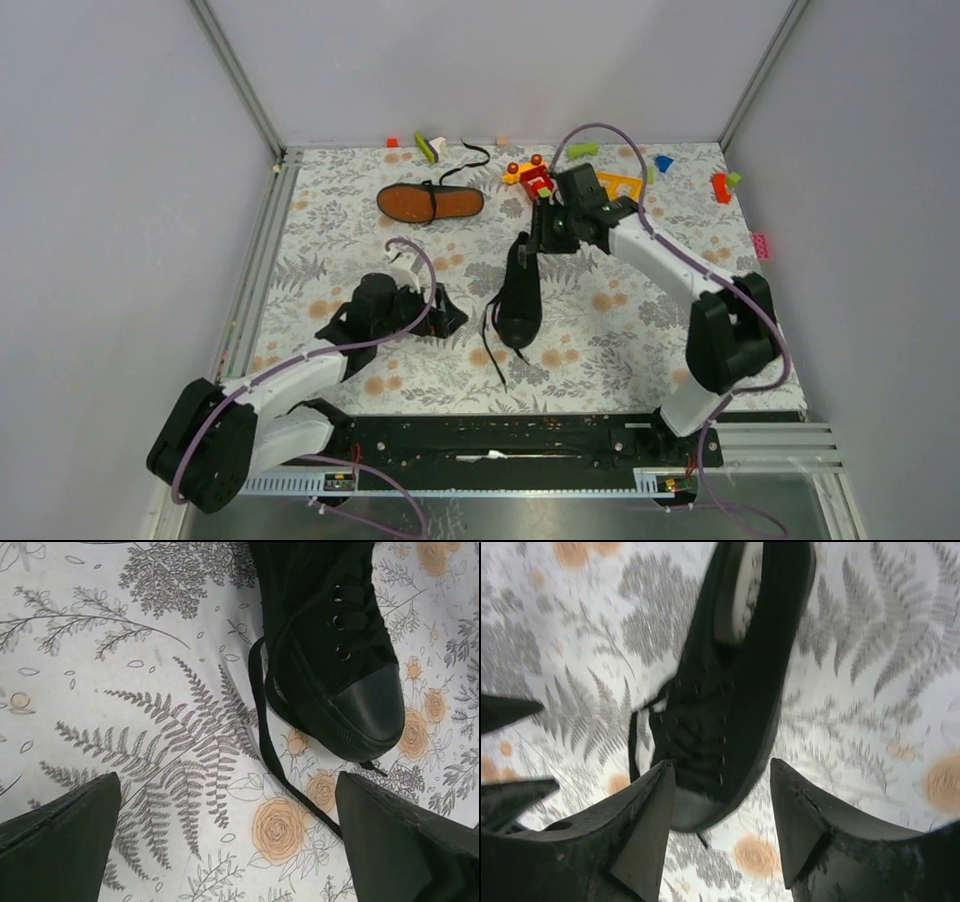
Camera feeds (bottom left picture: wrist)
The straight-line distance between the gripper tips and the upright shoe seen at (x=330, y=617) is 4.9 inches.
